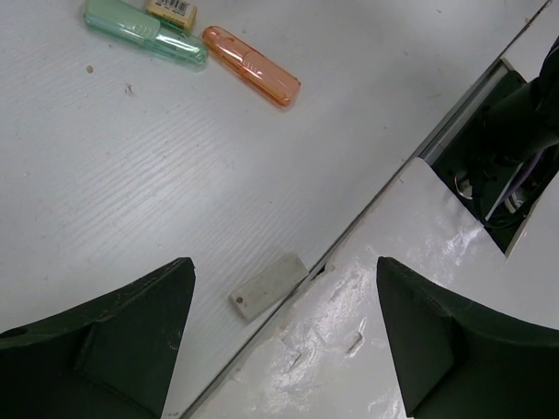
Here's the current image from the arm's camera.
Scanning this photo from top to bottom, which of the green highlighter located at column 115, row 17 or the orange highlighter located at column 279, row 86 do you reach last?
The orange highlighter.
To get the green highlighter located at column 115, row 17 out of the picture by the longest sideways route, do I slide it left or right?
Right.
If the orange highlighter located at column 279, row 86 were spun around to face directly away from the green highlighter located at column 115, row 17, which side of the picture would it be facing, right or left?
Right.
